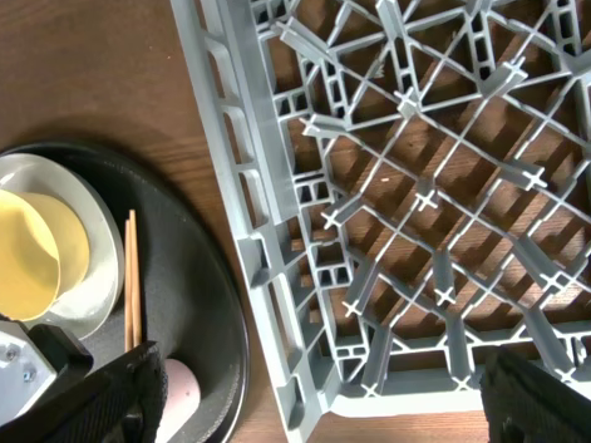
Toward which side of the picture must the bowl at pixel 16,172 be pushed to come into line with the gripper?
Right

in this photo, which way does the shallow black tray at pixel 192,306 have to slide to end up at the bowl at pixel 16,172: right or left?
Left

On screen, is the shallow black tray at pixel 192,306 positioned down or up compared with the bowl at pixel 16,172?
Down

